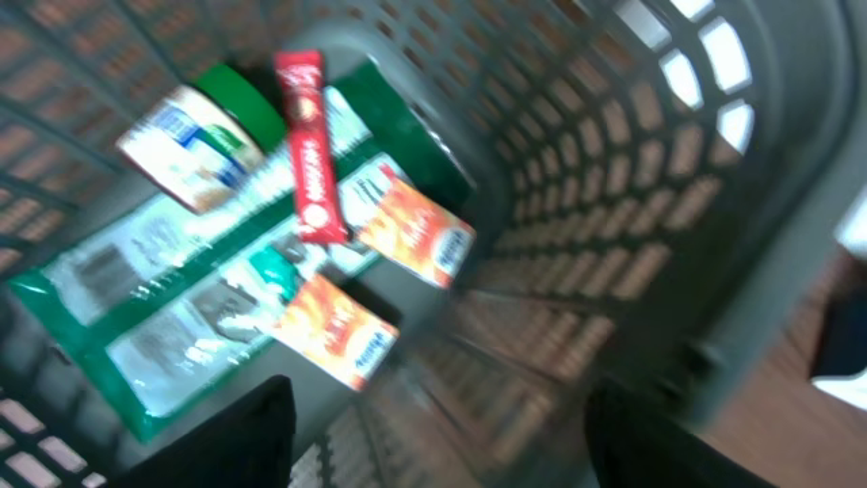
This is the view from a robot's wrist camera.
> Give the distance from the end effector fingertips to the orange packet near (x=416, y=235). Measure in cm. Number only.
23.4
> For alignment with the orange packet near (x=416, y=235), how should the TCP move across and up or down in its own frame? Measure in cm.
left: 1.5, then down: 6.5
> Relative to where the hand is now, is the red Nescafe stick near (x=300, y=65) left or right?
left
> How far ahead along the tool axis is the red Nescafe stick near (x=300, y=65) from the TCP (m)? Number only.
0.299
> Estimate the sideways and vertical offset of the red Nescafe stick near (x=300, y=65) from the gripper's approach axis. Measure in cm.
left: 10.7, then up: 4.7
